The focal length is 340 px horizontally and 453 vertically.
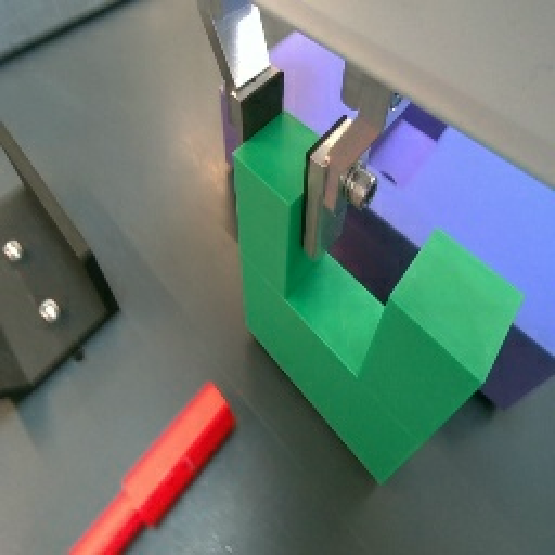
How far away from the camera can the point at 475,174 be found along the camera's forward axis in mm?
205

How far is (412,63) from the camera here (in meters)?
0.067

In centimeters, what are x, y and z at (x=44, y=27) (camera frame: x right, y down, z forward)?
(-23.5, -19.4, 34.7)

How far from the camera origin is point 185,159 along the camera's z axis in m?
0.281

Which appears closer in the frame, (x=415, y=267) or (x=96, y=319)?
(x=415, y=267)

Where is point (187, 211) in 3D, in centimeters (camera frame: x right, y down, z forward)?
(-6.4, -3.8, 25.6)

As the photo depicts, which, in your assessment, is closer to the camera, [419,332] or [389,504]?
[419,332]

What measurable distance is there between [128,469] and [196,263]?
0.105 m

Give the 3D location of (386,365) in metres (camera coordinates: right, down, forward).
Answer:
(0.043, 0.025, 0.126)

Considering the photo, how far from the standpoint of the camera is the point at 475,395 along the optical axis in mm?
201

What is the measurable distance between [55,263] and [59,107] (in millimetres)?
144

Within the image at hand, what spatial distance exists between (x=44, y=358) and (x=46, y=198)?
0.070m

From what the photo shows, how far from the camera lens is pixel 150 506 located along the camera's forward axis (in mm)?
157

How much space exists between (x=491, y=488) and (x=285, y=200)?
164 millimetres

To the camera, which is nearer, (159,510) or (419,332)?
(419,332)

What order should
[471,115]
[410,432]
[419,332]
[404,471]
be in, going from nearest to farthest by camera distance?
1. [471,115]
2. [419,332]
3. [410,432]
4. [404,471]

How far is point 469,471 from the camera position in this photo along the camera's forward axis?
0.599 feet

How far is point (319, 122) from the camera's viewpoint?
0.221m

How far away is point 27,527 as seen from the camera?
166 millimetres

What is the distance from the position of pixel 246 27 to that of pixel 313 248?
0.069 m

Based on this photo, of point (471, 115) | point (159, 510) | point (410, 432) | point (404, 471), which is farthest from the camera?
point (404, 471)

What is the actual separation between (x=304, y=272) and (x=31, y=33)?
36.5 cm

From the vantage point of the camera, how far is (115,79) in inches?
12.86
